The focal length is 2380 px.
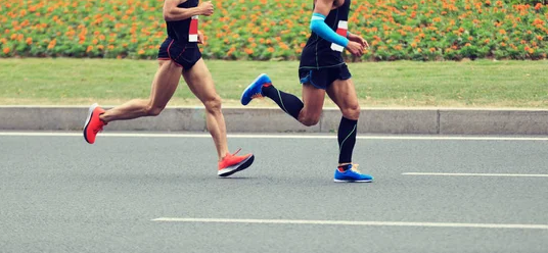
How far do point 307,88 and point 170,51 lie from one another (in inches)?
42.6

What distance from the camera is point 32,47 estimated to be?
35.0m

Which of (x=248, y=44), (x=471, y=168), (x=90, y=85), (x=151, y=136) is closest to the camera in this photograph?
(x=471, y=168)

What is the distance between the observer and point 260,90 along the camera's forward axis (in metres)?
17.7

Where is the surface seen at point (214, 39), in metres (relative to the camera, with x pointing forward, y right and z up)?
(34.41, -0.86, 1.26)

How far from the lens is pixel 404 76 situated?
29.1 meters

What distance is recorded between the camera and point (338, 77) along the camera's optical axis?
53.8ft

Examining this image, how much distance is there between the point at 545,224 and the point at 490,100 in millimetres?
12310

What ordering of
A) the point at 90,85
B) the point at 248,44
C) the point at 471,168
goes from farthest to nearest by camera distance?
the point at 248,44
the point at 90,85
the point at 471,168

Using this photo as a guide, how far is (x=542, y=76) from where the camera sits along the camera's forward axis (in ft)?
93.1

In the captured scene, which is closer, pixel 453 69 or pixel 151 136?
pixel 151 136

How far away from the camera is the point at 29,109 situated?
2487 cm

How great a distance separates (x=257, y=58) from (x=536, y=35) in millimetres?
3879

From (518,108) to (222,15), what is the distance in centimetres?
1299

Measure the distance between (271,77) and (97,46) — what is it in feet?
18.2

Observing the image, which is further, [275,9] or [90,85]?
[275,9]

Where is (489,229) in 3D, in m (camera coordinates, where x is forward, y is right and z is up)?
(12.92, 1.17, -0.56)

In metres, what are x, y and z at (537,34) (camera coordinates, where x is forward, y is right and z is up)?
(32.95, 3.64, 1.28)

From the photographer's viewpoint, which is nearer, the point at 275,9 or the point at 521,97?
the point at 521,97

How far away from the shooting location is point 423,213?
553 inches

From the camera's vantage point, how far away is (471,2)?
116 feet

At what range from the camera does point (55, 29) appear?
118 ft

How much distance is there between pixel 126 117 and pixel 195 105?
7.50m
